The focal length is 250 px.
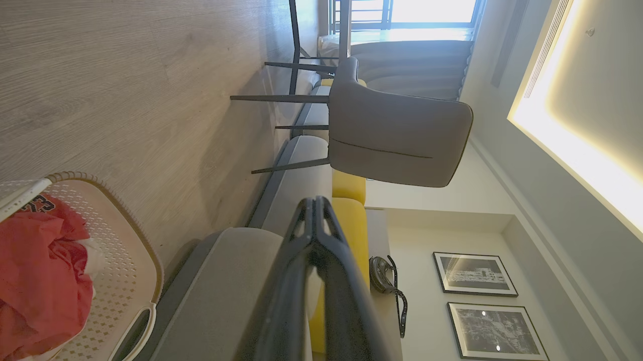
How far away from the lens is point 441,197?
2.841m

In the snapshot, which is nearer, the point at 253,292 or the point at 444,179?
the point at 253,292

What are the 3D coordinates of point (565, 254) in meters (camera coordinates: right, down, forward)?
(2.323, 0.795, 2.206)

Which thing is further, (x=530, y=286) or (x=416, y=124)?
(x=530, y=286)

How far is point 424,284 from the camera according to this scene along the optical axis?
2453mm

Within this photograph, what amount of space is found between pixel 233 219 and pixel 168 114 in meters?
0.545

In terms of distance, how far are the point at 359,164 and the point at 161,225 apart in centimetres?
78.8

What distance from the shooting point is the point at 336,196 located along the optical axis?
2.278 metres

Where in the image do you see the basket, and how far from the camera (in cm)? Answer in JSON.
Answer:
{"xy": [118, 260], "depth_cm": 43.6}

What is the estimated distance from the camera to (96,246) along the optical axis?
0.415 metres

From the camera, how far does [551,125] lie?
7.350 feet

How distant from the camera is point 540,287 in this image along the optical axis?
226.6cm

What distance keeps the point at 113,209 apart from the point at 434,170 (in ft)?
3.319

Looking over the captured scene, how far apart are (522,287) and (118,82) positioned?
3.387m

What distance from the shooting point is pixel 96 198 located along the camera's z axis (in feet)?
1.184

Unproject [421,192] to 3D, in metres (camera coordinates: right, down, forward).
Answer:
(1.180, 0.248, 2.853)

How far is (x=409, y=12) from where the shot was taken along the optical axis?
3.414 meters

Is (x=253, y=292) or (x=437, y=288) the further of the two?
(x=437, y=288)
